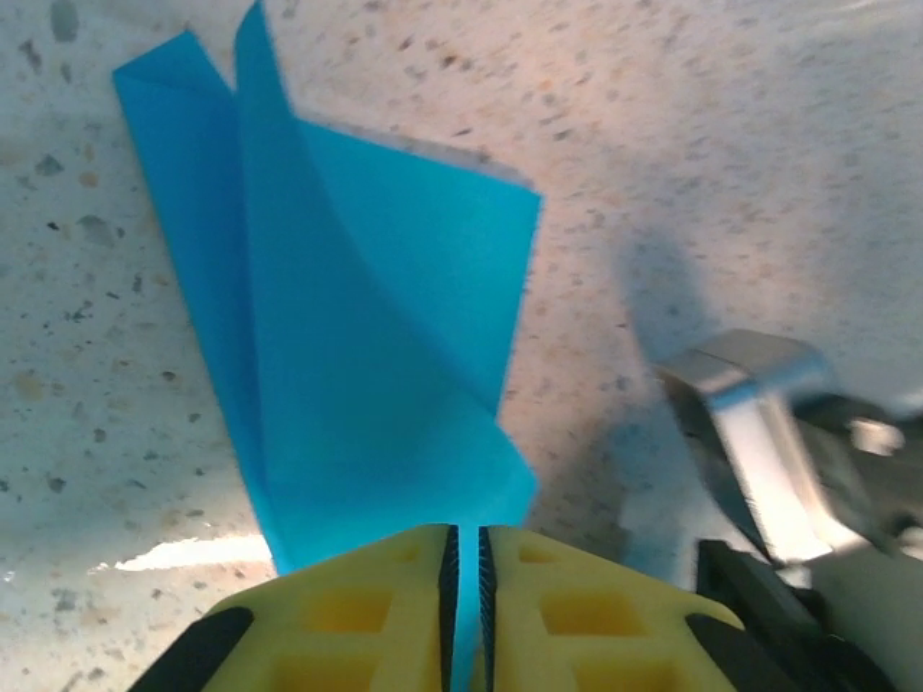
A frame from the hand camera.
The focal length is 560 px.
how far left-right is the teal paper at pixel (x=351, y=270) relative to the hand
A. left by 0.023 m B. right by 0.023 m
A
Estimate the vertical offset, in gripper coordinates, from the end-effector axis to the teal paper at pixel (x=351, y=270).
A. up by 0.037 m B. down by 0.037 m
A
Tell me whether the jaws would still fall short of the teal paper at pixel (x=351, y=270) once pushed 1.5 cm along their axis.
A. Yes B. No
A
